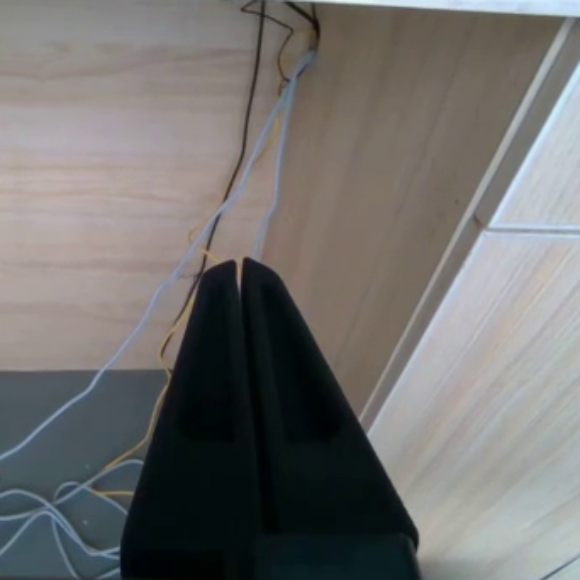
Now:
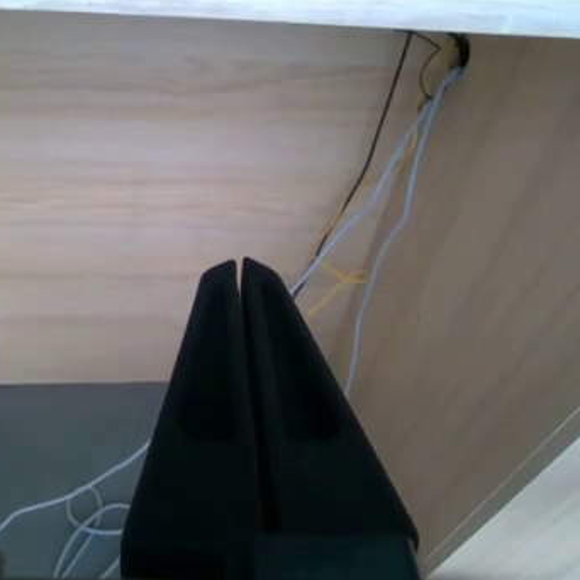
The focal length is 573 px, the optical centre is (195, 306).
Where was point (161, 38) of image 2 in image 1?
[14, 21]
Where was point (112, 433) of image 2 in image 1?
[21, 421]
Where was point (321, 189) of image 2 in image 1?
[203, 175]
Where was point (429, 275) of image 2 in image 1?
[294, 261]
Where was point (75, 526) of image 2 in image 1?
out of view
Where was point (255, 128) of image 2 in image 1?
[125, 113]
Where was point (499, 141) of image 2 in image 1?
[334, 123]
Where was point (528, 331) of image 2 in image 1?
[347, 314]
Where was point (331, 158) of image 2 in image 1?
[208, 144]
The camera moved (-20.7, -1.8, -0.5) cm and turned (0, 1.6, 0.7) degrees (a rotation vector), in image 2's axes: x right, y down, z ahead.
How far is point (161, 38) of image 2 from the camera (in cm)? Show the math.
In image 1: (14, 21)
Lens distortion: small
With the camera's turn undone = (14, 21) rotated by (0, -1.6, -0.7) degrees = (-7, 21)
Disparity in x = -7 − 161 = -168 px
Pixels from centre = -7 − 195 = -202 px
Depth = (focal length × move right − pixels from centre × move ahead) ÷ disparity = (573 × (-20.7) − (-202) × (-0.5)) ÷ (-168) = (-11861.1 − 101) ÷ (-168) = -11962.1 ÷ (-168) = 71.2 cm
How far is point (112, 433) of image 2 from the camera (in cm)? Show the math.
In image 1: (21, 421)
Lens distortion: small
With the camera's turn undone = (21, 421) rotated by (0, -1.6, -0.7) degrees = (5, 424)
Disparity in x = 5 − 112 = -107 px
Pixels from centre = 5 − 195 = -190 px
Depth = (focal length × move right − pixels from centre × move ahead) ÷ disparity = (573 × (-20.7) − (-190) × (-0.5)) ÷ (-107) = (-11861.1 − 95) ÷ (-107) = -11956.1 ÷ (-107) = 111.7 cm
